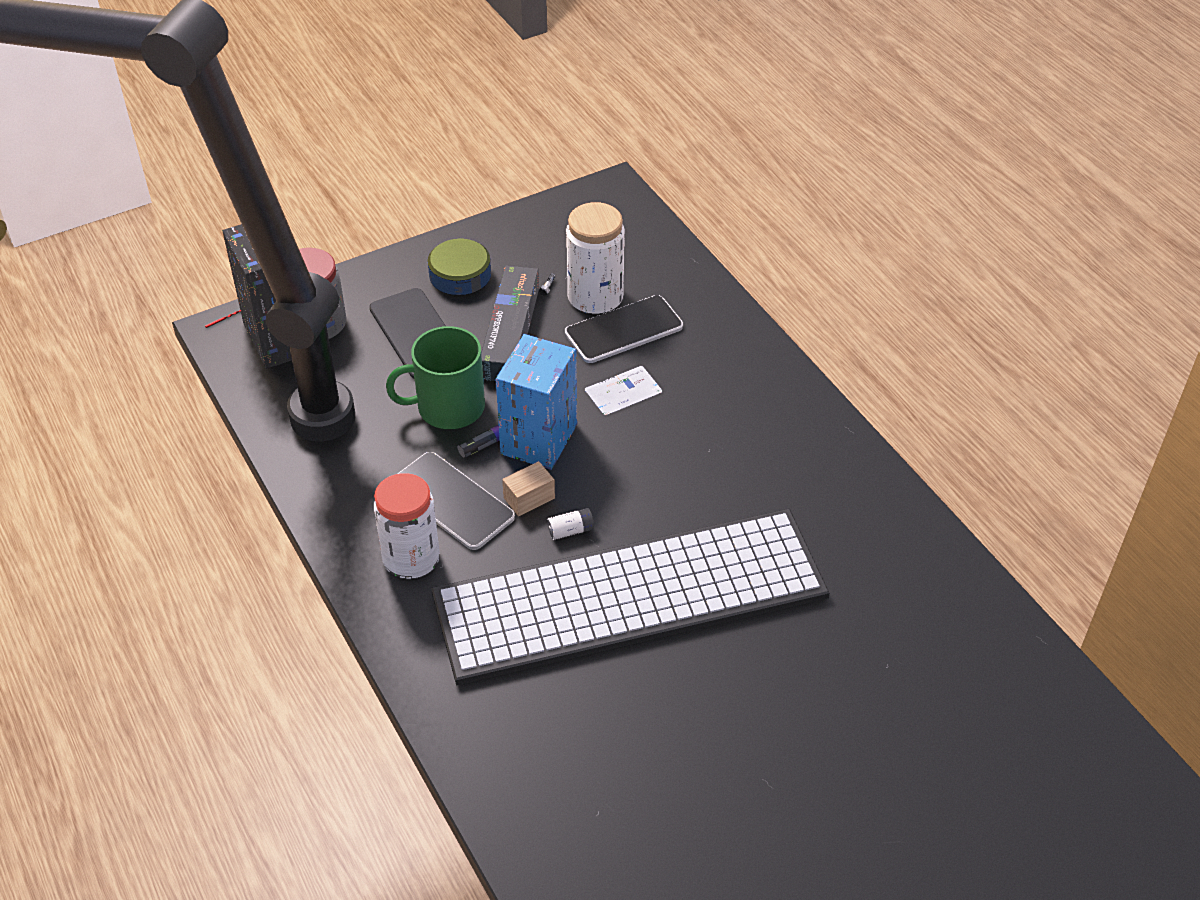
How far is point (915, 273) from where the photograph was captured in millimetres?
3531

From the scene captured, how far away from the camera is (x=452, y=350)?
1985 mm

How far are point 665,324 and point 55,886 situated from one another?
137.5 cm

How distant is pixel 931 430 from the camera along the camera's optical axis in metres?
3.212

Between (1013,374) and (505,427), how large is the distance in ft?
5.677

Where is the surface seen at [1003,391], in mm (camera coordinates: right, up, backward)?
(841, 122, -3286)

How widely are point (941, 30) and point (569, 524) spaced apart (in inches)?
109.72

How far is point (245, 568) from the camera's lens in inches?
116.99

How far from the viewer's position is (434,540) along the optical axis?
1792 millimetres

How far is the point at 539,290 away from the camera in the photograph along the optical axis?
2.133 meters

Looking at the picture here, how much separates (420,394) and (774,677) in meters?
0.567

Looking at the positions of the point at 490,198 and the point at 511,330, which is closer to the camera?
the point at 511,330

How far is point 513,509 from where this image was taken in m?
1.883

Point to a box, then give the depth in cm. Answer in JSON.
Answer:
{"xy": [509, 317], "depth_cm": 205.7}

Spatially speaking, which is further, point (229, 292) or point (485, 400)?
point (229, 292)

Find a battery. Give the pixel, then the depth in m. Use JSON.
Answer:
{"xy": [570, 523], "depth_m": 1.841}

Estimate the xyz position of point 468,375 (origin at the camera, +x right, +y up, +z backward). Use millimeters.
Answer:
(-160, 91, -1917)

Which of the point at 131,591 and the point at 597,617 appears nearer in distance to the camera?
the point at 597,617

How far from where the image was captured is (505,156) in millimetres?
3811
